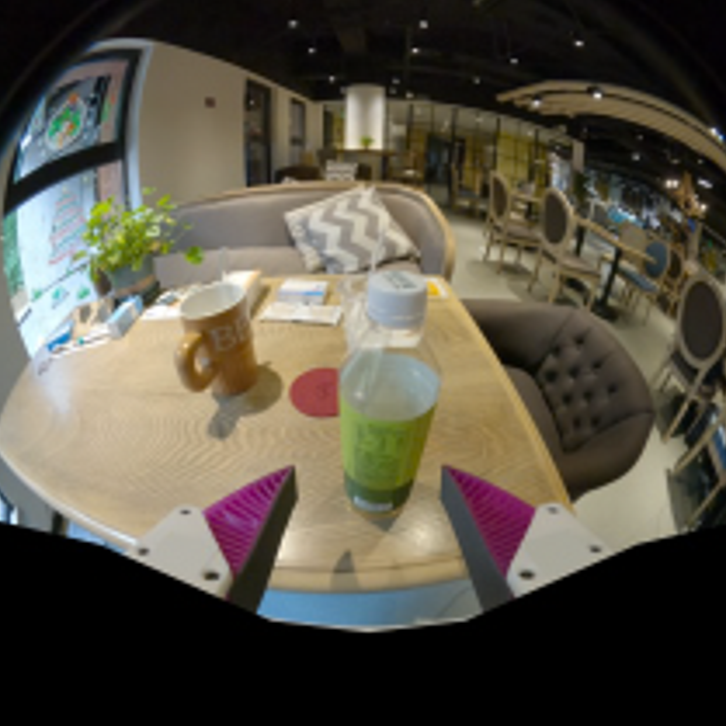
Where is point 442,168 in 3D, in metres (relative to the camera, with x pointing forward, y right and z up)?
(5.062, 1.597, 3.928)

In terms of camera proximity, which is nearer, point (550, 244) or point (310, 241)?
point (310, 241)

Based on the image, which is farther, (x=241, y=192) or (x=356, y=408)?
(x=241, y=192)

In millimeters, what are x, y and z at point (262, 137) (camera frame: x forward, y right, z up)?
(3240, -1468, 3206)

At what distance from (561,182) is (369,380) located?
7074mm

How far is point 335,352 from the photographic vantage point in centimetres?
46.1

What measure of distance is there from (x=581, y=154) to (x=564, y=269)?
15.605ft

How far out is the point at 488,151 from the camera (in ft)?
15.313

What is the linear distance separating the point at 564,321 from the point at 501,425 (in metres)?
0.591

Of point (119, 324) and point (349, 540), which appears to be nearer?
point (349, 540)

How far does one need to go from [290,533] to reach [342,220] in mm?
1261

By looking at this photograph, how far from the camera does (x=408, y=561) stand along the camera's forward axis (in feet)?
0.743

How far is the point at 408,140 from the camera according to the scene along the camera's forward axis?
478.0 cm

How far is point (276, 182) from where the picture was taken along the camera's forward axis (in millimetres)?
3536

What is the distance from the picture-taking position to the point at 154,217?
50.9 centimetres

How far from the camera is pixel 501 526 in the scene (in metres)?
0.087

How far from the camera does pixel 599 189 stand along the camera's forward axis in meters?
3.875

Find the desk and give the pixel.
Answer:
(119, 439)
